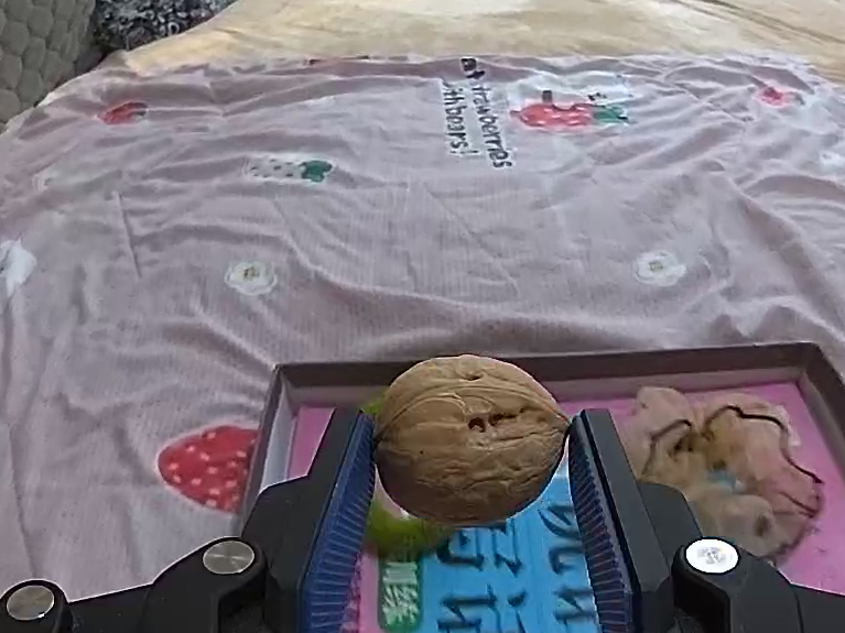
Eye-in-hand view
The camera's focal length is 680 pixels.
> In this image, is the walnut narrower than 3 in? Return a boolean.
True
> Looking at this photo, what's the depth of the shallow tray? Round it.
13 in.
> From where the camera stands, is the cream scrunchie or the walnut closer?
The walnut.
